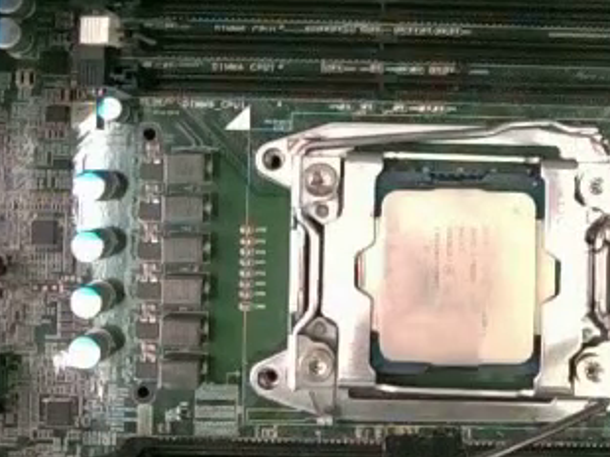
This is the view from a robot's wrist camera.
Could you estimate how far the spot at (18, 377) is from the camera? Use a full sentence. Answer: The distance between the lens and the spot at (18, 377) is 8 inches.
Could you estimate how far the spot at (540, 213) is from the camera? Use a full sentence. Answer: The distance between the lens and the spot at (540, 213) is 8 inches.
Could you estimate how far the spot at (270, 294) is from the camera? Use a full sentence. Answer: The distance between the lens and the spot at (270, 294) is 8 inches.
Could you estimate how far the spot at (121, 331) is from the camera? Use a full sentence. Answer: The distance between the lens and the spot at (121, 331) is 8 inches.
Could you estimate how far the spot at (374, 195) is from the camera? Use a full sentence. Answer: The distance between the lens and the spot at (374, 195) is 8 inches.
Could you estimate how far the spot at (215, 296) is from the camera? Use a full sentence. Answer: The distance between the lens and the spot at (215, 296) is 8 inches.
